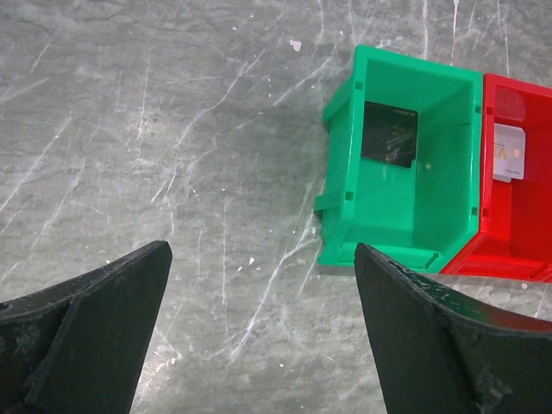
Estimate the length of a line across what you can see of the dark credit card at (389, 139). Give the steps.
Real span: about 5.9 cm
Edges: (387, 163), (392, 106)
Span in pixels = sqrt((392 - 387)^2 + (163 - 106)^2) = 57 px
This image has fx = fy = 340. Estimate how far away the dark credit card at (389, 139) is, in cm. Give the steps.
Distance = focal length * real span / span in pixels = 340 * 5.9 / 57 = 35.2 cm
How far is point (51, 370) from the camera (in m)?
0.07
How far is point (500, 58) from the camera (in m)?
0.39
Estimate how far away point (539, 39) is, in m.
0.41
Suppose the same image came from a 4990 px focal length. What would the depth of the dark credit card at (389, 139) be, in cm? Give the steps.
Distance = focal length * real span / span in pixels = 4990 * 5.9 / 57 = 516.5 cm
